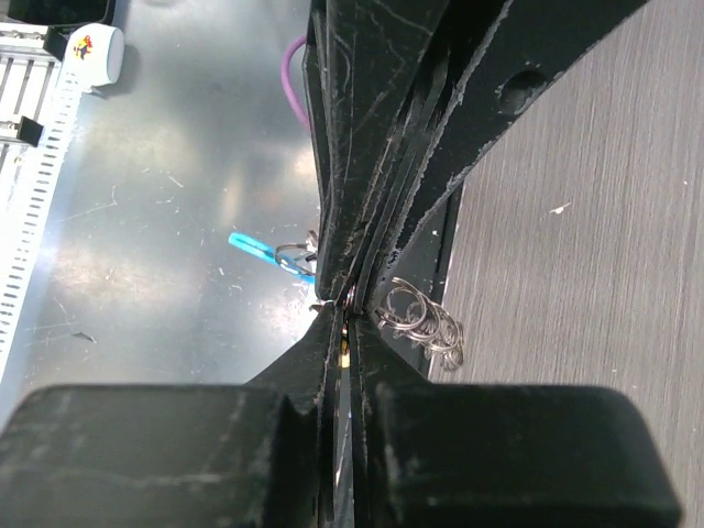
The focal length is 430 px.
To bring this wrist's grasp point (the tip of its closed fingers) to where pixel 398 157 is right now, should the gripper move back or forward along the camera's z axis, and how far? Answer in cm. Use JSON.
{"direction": "back", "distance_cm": 5.6}

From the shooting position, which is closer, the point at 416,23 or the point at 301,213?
the point at 416,23

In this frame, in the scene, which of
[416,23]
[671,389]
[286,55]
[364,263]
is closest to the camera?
[416,23]

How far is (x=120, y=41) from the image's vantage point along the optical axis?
0.516 metres

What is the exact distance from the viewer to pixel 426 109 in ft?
0.279

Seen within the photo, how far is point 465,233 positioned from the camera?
1.470ft

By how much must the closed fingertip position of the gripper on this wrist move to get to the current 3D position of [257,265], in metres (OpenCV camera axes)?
(-0.101, -0.016, 0.319)

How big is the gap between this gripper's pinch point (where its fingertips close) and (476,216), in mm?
334

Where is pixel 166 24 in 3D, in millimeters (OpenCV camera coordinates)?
(-230, -294, 525)

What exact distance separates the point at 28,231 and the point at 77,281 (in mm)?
94

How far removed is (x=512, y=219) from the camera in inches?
17.49

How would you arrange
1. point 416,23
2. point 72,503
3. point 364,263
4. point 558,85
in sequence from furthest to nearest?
point 558,85, point 364,263, point 416,23, point 72,503

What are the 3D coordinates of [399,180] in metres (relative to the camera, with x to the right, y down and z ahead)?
(0.010, -0.019, 0.097)

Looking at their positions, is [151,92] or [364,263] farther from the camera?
[151,92]

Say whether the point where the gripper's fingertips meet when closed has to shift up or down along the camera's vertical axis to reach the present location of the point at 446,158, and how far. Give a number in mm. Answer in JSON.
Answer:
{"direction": "up", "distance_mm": 40}

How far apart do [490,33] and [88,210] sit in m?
0.547

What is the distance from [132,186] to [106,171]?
0.041m

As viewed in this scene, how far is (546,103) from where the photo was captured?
45.6cm

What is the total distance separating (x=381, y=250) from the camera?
0.113 metres

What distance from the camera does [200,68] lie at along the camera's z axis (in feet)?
1.674

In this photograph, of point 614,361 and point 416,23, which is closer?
point 416,23

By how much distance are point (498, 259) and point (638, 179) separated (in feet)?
0.535

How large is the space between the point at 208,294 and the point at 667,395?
471 millimetres

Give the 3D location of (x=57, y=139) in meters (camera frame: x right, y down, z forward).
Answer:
(-0.362, -0.152, 0.521)

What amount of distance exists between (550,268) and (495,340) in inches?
3.60

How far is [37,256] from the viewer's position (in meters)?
0.504

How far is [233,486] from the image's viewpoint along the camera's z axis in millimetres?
29
